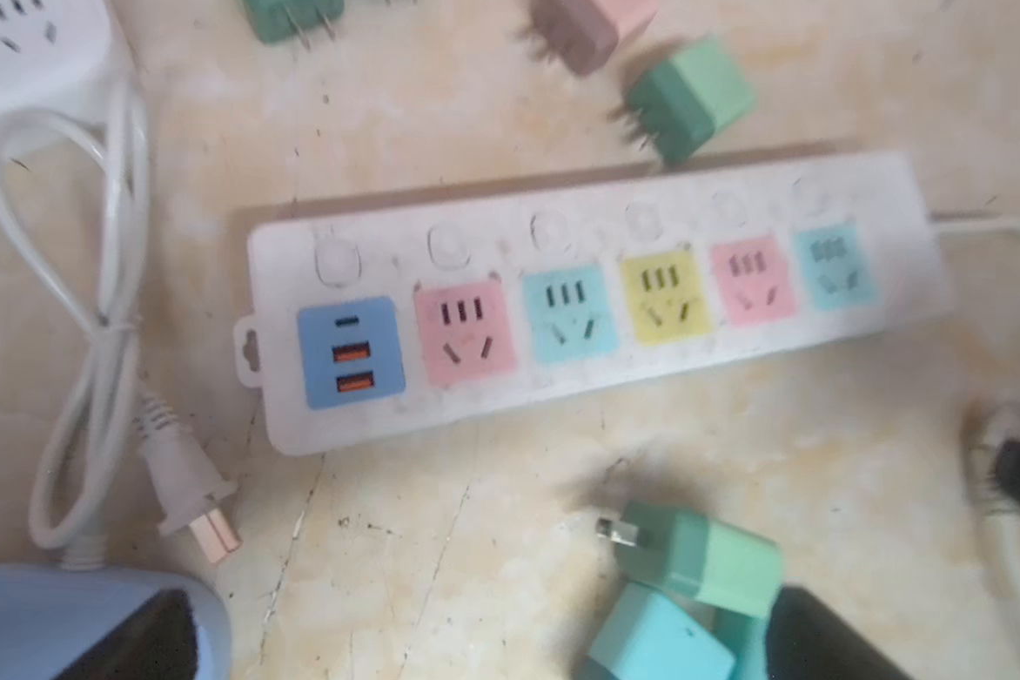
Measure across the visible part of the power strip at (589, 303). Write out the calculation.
Physical span ≈ 7.6 cm
Edges: (564, 188), (607, 386)
Span in pixels = √((607 - 564)² + (386 - 188)²) = 203 px
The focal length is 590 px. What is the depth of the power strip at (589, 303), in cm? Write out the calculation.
Depth = focal length · physical span / span in pixels = 590 · 7.6 / 203 = 22.1 cm
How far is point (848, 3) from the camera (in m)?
0.341
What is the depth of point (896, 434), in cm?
27.8
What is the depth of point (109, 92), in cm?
22.8
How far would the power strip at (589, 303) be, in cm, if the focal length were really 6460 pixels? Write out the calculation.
Depth = focal length · physical span / span in pixels = 6460 · 7.6 / 203 = 241.9 cm
